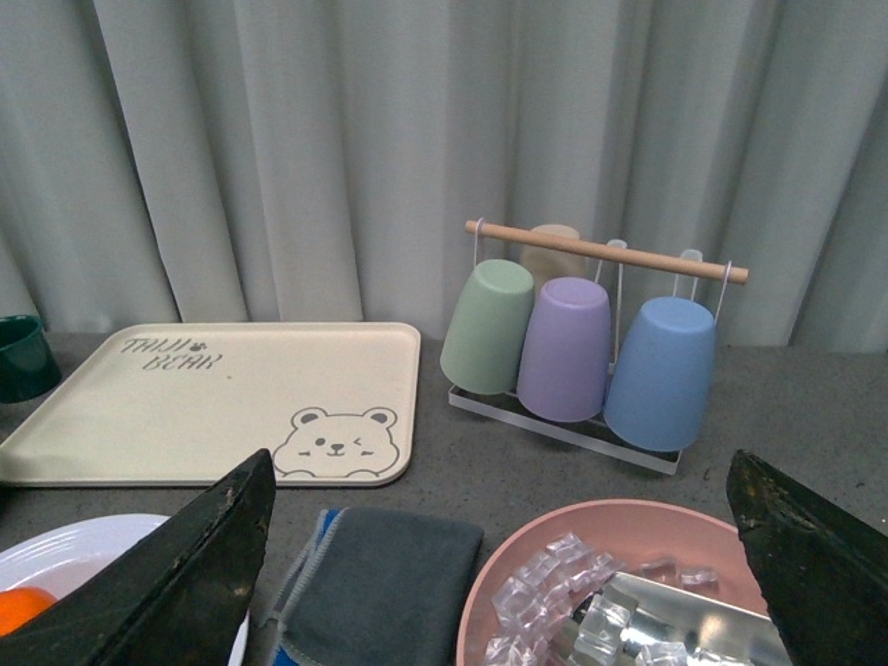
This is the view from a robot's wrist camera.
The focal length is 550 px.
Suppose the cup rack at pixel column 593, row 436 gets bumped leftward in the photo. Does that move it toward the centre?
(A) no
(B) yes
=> B
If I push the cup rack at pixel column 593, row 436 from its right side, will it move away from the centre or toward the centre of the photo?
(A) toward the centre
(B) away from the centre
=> A
